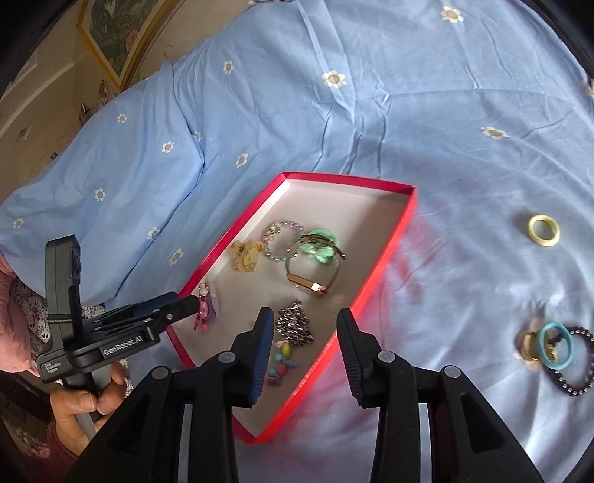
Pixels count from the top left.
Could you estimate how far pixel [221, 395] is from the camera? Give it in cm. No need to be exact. roughly 6 cm
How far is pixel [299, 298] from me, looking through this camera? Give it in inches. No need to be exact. roughly 9 in
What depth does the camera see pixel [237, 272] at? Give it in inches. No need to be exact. roughly 11 in
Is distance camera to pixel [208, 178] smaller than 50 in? yes
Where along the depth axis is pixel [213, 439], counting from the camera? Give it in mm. roughly 41 mm
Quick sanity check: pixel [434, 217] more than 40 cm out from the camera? no
